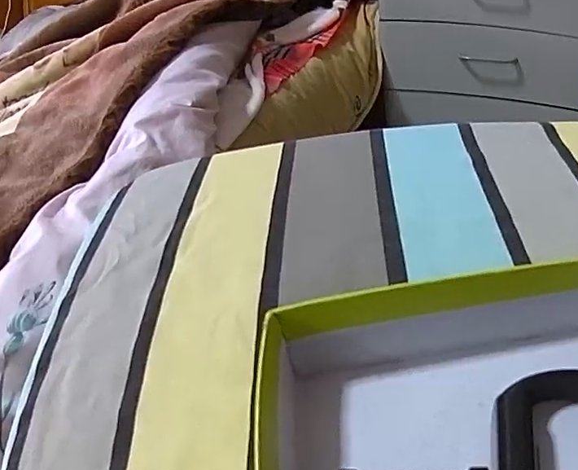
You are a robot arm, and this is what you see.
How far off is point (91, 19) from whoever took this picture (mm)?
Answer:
approx. 978 millimeters
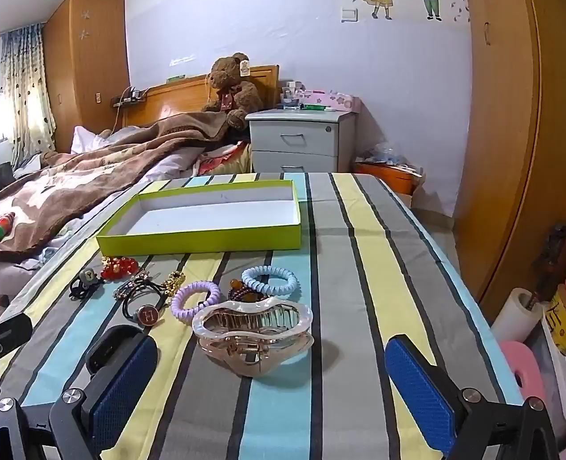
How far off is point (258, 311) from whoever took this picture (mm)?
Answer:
approx. 201 millimeters
